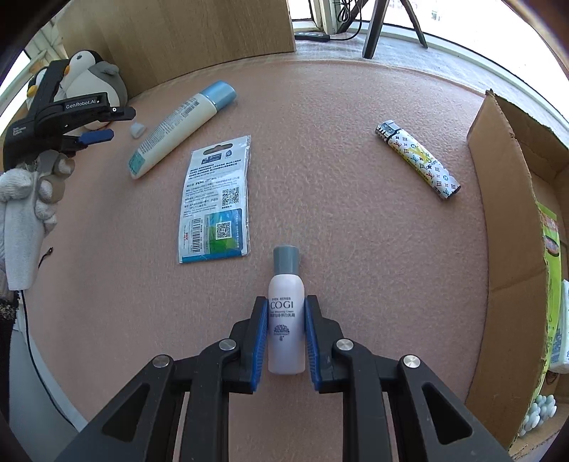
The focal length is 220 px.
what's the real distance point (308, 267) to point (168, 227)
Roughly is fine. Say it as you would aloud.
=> One hundred twenty-one millimetres
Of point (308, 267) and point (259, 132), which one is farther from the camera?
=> Point (259, 132)
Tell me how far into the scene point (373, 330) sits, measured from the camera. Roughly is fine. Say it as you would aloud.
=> One hundred sixteen millimetres
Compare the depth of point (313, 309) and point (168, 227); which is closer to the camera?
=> Point (313, 309)
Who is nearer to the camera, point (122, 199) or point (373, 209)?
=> Point (373, 209)
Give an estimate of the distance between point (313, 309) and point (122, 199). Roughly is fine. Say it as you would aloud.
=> Two hundred thirty-six millimetres
